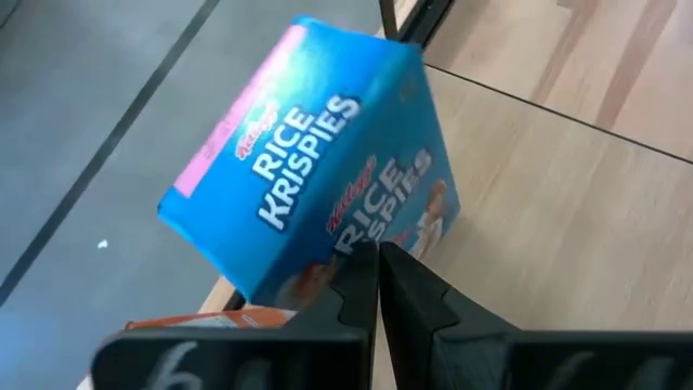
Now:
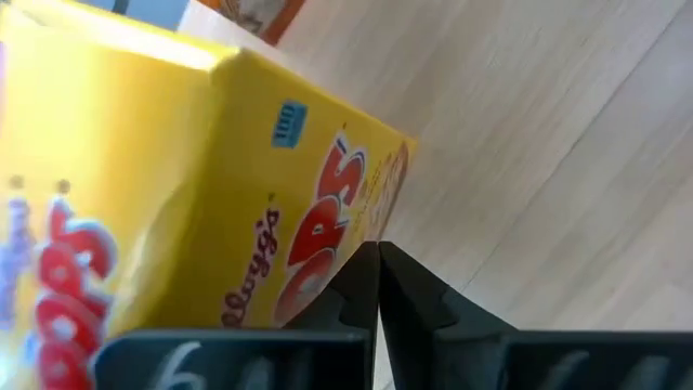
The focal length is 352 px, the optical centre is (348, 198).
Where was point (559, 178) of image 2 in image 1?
out of view
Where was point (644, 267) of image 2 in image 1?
out of view
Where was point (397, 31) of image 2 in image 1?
out of view
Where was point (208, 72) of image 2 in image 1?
out of view
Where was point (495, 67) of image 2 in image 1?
out of view
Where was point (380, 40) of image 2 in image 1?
out of view
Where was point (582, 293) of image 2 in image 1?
out of view
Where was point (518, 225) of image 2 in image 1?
out of view
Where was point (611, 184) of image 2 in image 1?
out of view
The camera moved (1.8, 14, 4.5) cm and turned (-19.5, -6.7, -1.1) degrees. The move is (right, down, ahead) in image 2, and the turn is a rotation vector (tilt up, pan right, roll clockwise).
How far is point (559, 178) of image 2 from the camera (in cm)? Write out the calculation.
Same point in image 1: out of view, so can't triangulate
Depth by eye ~ 17.0 cm
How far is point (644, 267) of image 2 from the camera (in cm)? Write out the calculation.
Same point in image 1: out of view, so can't triangulate
Depth by eye ~ 15.9 cm
